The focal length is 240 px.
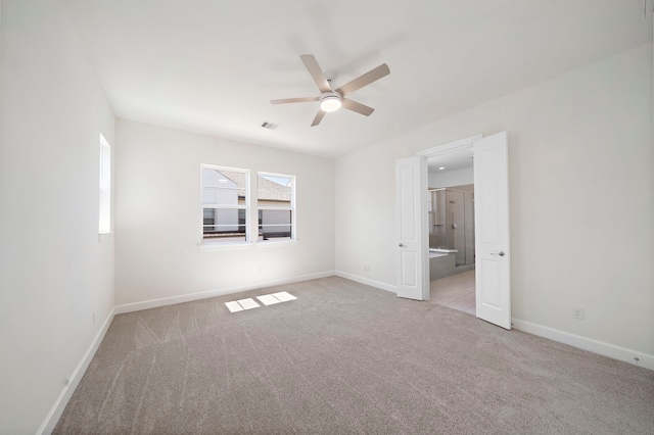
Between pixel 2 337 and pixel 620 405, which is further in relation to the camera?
pixel 620 405

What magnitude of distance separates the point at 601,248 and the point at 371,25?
3016mm

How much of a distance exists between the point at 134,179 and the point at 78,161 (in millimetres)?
1740

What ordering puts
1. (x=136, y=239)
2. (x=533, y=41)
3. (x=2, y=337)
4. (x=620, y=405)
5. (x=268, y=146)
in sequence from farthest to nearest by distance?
1. (x=268, y=146)
2. (x=136, y=239)
3. (x=533, y=41)
4. (x=620, y=405)
5. (x=2, y=337)

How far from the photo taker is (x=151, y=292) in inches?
144

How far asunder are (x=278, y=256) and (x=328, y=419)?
138 inches

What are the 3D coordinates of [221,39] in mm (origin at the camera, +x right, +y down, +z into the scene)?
(-892, -1504, 2023)

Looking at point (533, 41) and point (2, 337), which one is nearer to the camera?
point (2, 337)

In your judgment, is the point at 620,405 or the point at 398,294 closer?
the point at 620,405

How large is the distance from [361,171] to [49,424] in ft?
16.1

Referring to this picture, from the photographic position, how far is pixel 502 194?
9.53 ft

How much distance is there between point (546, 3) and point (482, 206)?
2011 millimetres

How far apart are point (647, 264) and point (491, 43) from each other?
2411mm

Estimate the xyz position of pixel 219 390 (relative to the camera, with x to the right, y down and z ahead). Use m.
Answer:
(-0.84, 1.35, 1.87)

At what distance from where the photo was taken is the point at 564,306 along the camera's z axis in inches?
101

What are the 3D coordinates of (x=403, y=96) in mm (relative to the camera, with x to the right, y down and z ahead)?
(940, -1496, 2963)

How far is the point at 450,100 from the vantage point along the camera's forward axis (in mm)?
3082

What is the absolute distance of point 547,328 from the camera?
2.65 meters

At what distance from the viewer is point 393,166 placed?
4398 mm

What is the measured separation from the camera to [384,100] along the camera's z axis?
305 cm

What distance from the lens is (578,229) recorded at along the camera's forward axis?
249 centimetres

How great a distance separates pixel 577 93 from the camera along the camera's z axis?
2486 mm

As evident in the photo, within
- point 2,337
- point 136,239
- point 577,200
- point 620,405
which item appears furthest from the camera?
point 136,239
